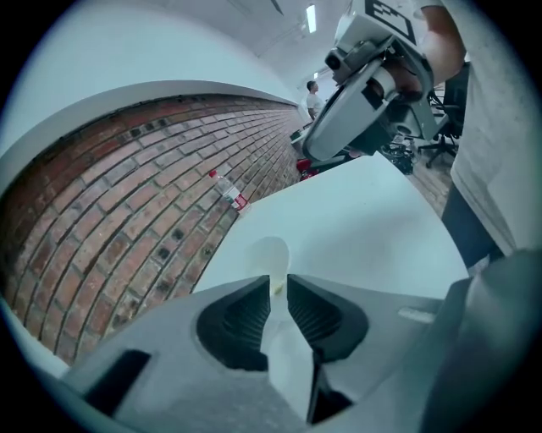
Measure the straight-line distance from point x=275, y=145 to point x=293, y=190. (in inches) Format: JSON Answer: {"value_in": 36.3}
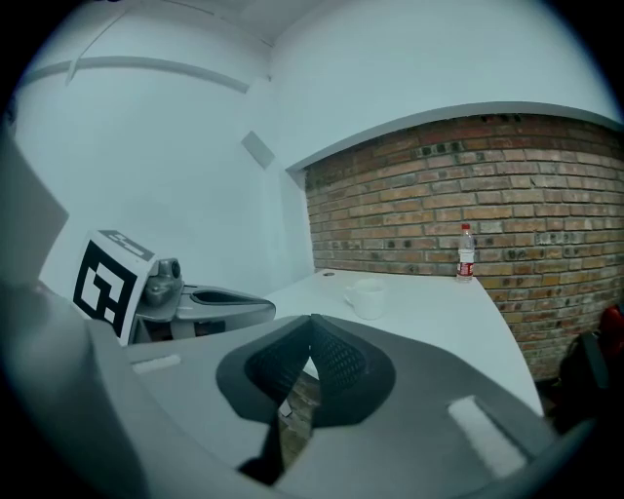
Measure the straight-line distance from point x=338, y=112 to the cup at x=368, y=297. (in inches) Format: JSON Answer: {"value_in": 31.2}
